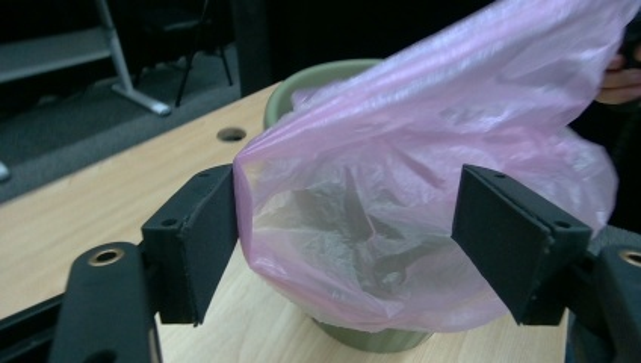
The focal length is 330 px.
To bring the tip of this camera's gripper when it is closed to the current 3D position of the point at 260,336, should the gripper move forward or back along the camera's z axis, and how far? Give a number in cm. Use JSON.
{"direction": "forward", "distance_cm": 18.8}

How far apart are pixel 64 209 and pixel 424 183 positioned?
1.471 feet

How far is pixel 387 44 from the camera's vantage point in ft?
4.007

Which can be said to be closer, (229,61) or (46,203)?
(46,203)

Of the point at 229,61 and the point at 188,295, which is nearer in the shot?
the point at 188,295

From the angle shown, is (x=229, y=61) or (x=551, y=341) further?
(x=229, y=61)

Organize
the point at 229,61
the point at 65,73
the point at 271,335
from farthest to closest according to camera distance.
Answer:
the point at 229,61
the point at 65,73
the point at 271,335

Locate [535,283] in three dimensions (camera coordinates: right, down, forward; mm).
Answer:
(48, 22, 71)

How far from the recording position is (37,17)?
5.302ft

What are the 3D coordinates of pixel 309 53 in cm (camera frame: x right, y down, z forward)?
(-4.4, -57.7, 148.2)

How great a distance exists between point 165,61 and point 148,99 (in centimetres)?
56.0

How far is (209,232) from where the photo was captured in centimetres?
8.3

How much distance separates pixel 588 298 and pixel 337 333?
0.263m

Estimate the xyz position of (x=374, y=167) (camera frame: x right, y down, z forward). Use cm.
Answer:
(2.2, -0.5, 12.8)

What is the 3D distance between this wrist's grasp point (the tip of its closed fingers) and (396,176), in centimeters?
2.8

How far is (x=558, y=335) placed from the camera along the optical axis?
1.055 feet

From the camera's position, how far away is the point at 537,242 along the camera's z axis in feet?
0.230

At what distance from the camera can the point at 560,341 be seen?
317 mm

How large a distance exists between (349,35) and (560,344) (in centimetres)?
123.5

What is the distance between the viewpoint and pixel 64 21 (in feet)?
5.603

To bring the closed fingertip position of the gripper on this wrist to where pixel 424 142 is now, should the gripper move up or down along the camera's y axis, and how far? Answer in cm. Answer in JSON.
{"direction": "up", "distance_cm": 2.2}

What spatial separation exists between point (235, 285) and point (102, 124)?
5.895 feet

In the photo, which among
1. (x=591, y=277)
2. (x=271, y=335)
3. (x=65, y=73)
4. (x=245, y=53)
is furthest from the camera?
(x=65, y=73)

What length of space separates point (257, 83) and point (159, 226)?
1683 millimetres

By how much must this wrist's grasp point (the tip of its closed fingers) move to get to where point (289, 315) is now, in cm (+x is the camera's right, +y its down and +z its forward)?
(-3.9, 12.4, 20.6)

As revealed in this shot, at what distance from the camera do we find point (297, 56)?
1538mm

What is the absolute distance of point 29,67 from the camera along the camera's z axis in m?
1.558
